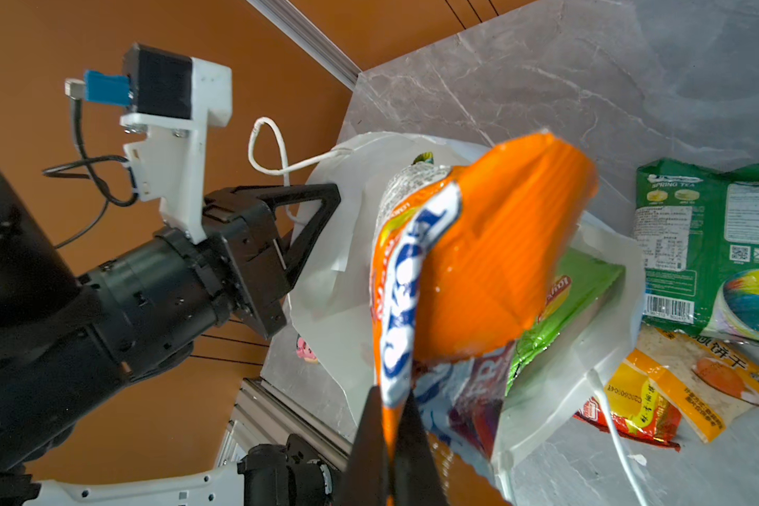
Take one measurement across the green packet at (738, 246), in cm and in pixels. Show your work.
Actual span: about 14.6 cm
Opposite edges: (734, 341), (742, 168)
Span in pixels = sqrt((742 - 734)^2 + (341 - 168)^2) = 173 px
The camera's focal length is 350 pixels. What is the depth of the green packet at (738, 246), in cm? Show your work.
Distance = focal length * actual span / span in pixels = 350 * 14.6 / 173 = 29.5 cm
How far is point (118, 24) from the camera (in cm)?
60.6
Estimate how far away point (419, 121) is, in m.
0.687
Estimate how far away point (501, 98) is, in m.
0.569
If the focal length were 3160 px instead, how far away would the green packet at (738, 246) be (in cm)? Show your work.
Distance = focal length * actual span / span in pixels = 3160 * 14.6 / 173 = 266.7 cm
